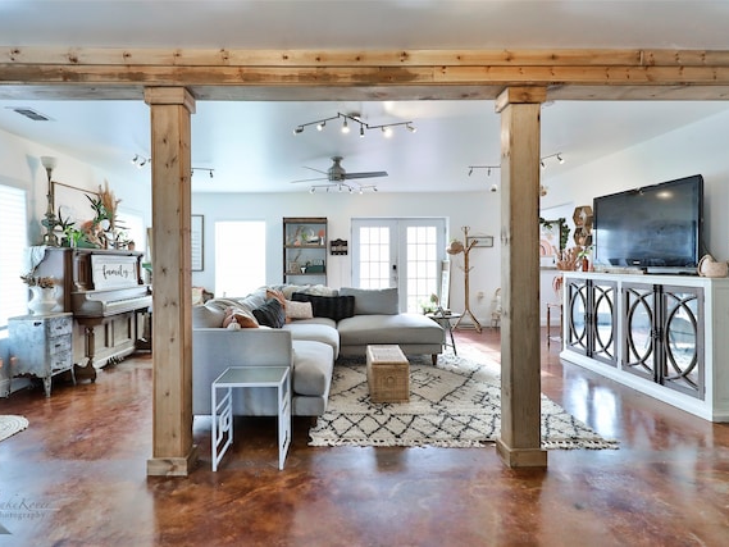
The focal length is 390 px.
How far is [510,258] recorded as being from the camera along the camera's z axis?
2402 mm

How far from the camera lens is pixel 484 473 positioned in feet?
7.59

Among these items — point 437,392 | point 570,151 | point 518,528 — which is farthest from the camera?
point 570,151

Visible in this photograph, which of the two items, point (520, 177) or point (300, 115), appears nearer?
point (520, 177)

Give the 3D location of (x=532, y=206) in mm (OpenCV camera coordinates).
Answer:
(1006, -400, 2386)

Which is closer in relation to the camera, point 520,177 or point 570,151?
point 520,177

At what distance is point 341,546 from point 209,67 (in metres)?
2.59

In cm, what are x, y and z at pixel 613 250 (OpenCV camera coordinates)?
(272, -25, 436)

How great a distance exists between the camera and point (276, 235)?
7.17m

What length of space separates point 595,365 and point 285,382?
3533 mm

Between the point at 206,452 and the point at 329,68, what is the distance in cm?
254

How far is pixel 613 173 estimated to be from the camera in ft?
15.3

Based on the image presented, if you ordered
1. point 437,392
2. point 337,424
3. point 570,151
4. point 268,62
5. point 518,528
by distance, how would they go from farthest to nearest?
point 570,151 → point 437,392 → point 337,424 → point 268,62 → point 518,528

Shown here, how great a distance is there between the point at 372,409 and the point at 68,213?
4.18m

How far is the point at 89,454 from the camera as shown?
253cm

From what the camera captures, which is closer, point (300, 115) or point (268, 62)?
point (268, 62)

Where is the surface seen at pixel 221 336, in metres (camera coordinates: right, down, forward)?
(-1.04, 0.45, 2.83)

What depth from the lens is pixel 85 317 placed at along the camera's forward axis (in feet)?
13.5

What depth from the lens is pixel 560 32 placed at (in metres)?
2.18

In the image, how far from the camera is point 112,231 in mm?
5072

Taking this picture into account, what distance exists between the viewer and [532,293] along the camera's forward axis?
2400mm

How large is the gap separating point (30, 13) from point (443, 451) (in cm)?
337

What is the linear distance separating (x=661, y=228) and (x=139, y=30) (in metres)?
4.45
